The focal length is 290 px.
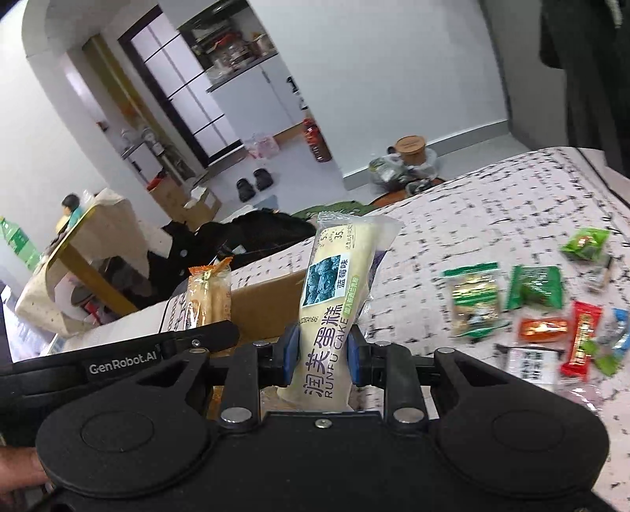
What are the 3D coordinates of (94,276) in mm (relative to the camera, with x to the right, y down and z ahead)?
(-832, 62, 831)

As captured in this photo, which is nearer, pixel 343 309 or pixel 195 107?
pixel 343 309

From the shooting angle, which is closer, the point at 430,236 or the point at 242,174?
the point at 430,236

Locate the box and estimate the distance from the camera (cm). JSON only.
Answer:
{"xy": [267, 303], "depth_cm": 32.2}

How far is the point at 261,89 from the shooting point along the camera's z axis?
2.085 meters

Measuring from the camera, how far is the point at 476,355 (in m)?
0.241

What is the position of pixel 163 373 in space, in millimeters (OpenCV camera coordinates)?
(-48, 34, 74)

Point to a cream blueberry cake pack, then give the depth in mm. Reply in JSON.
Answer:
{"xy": [335, 298], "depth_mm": 126}

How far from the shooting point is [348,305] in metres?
0.123

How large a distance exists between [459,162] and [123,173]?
1.835 meters

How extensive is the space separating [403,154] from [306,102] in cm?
48.1

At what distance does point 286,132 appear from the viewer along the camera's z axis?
7.725 feet

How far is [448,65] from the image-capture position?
1002 mm

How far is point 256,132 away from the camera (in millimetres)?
2187

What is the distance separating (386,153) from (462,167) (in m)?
0.370

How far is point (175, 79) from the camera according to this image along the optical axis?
2322 millimetres

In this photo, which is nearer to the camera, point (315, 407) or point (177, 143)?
point (315, 407)

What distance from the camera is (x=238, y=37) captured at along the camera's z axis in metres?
2.047

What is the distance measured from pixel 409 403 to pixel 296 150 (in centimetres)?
222.0
